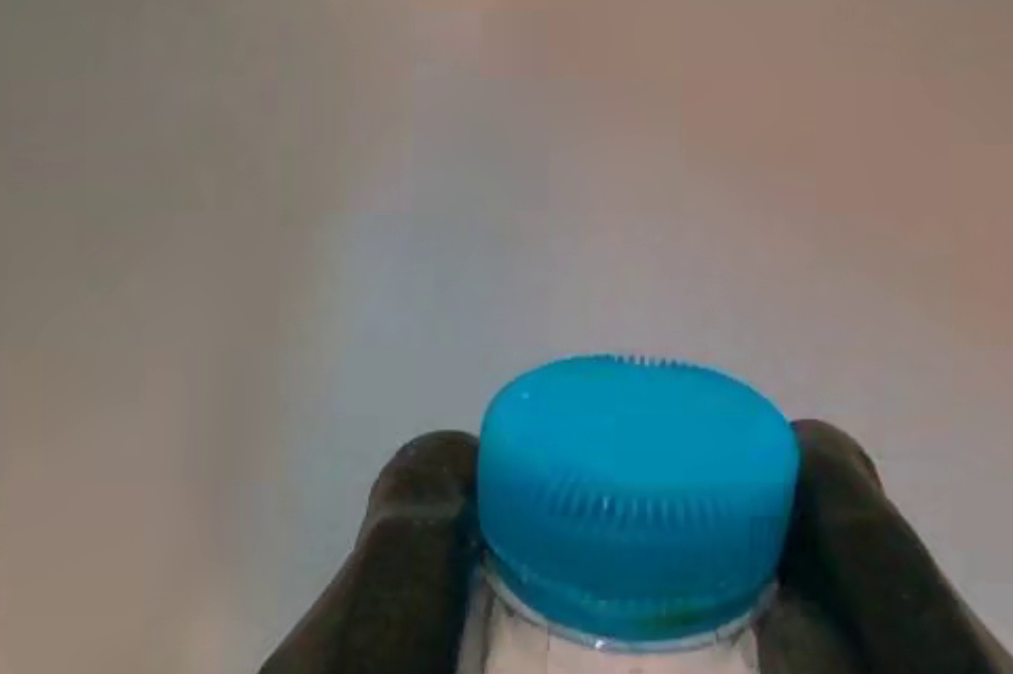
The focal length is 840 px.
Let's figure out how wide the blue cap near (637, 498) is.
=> The blue cap near (637, 498): about 2.8 cm.
